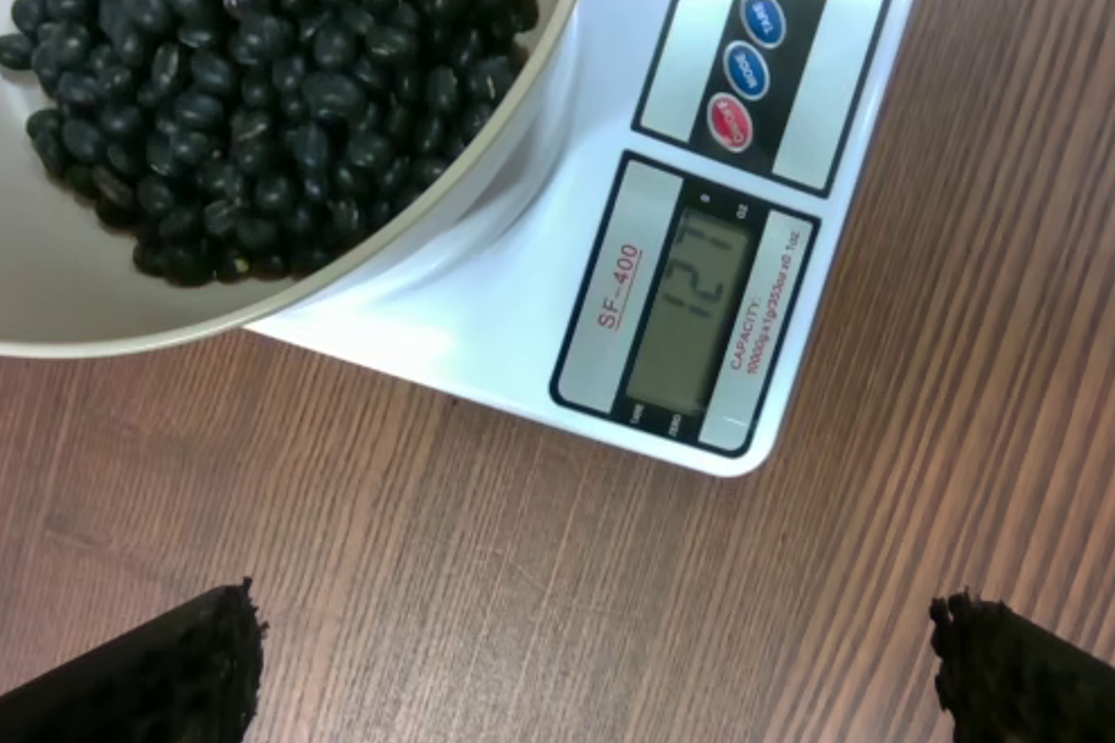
The estimated width of the display at (688, 329) is 2.0 cm.
Of the bowl at (21, 284) and the display at (688, 329), the camera is closer to the bowl.
